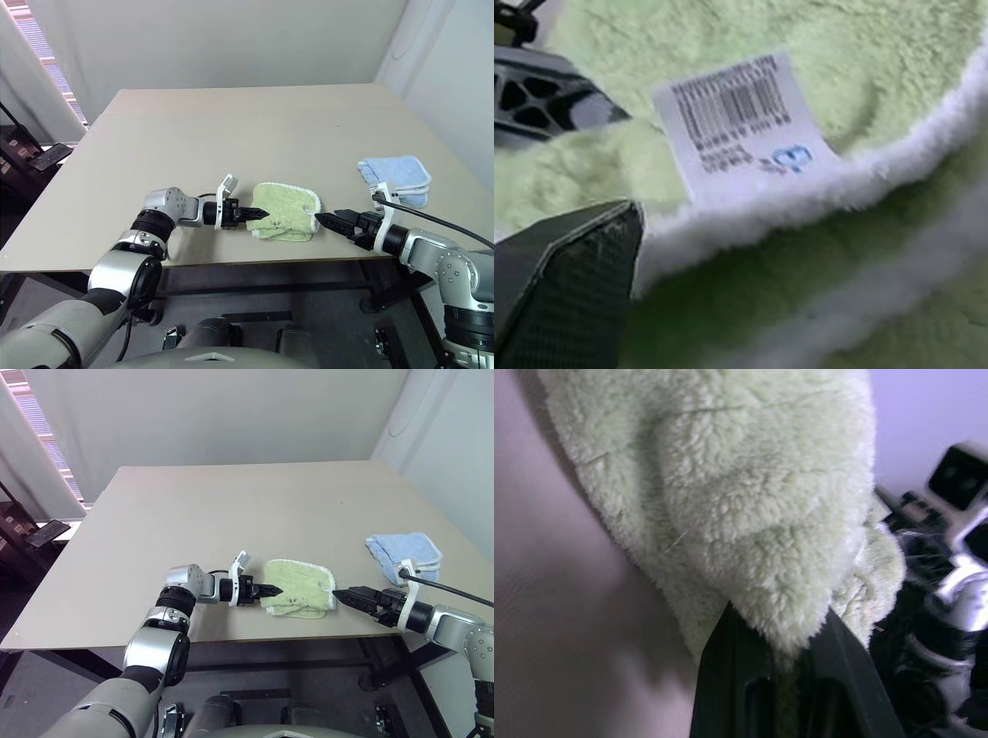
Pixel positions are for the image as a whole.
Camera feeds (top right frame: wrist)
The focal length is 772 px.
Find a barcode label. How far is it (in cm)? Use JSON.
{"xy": [734, 117], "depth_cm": 14.4}
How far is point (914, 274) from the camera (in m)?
0.125
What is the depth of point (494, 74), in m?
0.224
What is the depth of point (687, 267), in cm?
12.1
